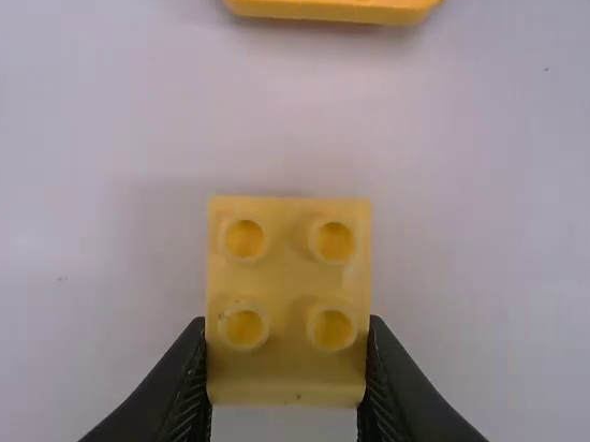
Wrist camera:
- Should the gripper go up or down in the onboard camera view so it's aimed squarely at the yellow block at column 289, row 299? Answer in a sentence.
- In the camera picture, the vertical way to aim at the yellow block at column 289, row 299 is up.
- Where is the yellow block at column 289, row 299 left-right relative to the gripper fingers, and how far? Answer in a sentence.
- The lateral move that lines the hand up with the yellow block at column 289, row 299 is 0.2 cm to the right.
